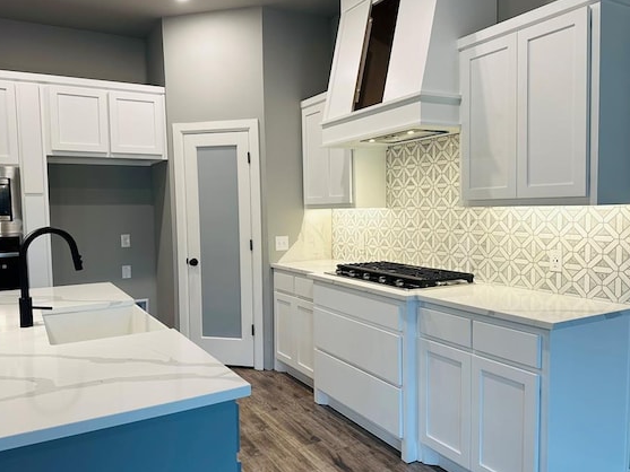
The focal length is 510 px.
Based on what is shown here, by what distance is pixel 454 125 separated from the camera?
2773mm

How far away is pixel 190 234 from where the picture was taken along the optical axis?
4450 mm

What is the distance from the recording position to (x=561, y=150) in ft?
7.49

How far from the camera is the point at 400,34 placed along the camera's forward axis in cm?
297

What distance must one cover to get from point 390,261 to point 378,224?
1.06 feet

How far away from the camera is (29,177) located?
13.1ft

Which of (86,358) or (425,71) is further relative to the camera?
(425,71)

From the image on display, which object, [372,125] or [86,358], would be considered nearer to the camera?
[86,358]

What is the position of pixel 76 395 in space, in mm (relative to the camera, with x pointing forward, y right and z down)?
(1250, -583, 391)

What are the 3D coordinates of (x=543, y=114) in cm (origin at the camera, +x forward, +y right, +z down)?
(235, 104, -55)

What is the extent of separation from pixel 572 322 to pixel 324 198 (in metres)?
2.34

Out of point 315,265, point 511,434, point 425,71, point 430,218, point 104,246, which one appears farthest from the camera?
point 104,246

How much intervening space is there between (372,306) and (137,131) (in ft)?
8.90

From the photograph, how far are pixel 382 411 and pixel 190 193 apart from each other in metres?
2.52

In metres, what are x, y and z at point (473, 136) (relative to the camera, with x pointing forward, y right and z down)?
(2.70, 0.83, -0.52)

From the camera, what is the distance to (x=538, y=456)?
6.91ft

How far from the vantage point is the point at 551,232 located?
2.65 metres

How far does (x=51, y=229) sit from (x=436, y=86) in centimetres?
198

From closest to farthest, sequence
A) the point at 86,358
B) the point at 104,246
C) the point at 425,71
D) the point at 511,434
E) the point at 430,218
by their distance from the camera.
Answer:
1. the point at 86,358
2. the point at 511,434
3. the point at 425,71
4. the point at 430,218
5. the point at 104,246

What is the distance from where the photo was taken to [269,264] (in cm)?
434

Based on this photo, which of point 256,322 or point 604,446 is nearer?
point 604,446

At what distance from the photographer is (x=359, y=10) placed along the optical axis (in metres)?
3.41

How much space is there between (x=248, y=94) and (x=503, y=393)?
312 cm
